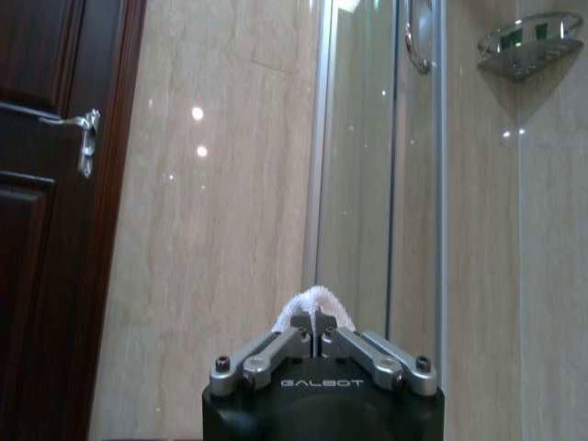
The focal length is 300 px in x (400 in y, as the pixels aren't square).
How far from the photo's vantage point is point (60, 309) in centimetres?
78.1

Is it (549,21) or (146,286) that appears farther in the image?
(549,21)

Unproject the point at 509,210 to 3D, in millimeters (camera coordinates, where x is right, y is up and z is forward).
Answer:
(808, 44, 1153)

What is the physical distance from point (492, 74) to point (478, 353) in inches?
32.16

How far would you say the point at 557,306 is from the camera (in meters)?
1.00

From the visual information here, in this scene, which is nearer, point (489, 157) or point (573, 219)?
point (573, 219)

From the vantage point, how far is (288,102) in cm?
92.2

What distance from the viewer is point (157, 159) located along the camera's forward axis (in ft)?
2.60

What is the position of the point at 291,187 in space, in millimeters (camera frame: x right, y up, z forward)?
(-24, 86, 895)

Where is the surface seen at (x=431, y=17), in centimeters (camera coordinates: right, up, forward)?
(23.5, 28.0, 53.4)

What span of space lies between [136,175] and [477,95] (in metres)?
1.22

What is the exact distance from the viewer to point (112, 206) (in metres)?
0.74

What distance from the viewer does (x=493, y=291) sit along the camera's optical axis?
109.4 cm

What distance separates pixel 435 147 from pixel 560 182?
859mm

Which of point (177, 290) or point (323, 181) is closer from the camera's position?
point (177, 290)

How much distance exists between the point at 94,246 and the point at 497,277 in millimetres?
1292

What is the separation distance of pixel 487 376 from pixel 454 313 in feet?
0.70

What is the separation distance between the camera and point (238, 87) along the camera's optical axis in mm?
881

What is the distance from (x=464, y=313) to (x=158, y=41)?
46.00 inches

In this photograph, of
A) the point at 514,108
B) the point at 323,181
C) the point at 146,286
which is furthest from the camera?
the point at 514,108

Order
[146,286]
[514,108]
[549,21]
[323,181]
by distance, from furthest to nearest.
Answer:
1. [514,108]
2. [549,21]
3. [323,181]
4. [146,286]

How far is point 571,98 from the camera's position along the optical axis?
3.421ft

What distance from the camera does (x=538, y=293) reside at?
1053mm
